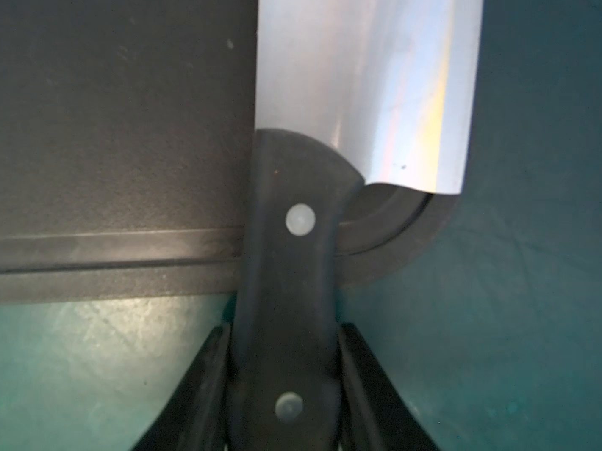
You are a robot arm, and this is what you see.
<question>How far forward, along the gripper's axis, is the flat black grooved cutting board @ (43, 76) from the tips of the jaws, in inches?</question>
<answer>1.1 in from the fingertips.</answer>
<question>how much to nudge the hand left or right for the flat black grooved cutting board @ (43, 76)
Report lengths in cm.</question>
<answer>About 7.0 cm to the left.</answer>
